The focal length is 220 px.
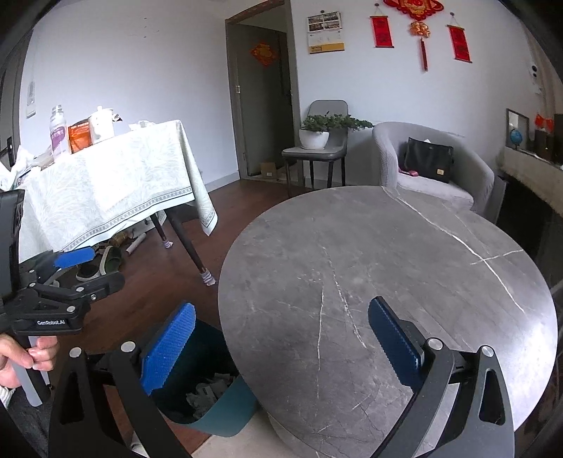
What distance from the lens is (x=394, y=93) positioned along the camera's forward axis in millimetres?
1160

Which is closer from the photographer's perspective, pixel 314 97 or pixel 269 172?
pixel 314 97

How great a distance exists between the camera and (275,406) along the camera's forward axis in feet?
0.347

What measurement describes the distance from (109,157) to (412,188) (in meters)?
1.223

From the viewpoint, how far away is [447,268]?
194 mm

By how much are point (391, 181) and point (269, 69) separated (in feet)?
7.399

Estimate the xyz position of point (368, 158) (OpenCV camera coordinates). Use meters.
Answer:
(0.697, -0.632, 1.539)

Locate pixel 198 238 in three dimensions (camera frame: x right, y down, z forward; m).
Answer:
(-0.544, 0.005, 1.354)

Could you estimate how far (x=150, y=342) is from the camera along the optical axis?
0.224 ft

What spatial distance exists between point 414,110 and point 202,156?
1.969 metres

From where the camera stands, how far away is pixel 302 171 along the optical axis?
197.9 cm

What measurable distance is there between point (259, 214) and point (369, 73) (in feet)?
4.627

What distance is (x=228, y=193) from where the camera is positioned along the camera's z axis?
2.115m

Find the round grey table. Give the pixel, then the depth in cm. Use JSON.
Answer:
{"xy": [387, 282], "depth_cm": 19.3}

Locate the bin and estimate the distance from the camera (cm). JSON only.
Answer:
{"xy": [210, 394], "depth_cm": 47.6}

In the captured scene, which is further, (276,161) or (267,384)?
(276,161)

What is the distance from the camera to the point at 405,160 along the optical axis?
1128mm

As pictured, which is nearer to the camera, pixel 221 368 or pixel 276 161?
pixel 221 368

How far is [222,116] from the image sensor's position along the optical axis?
2029mm
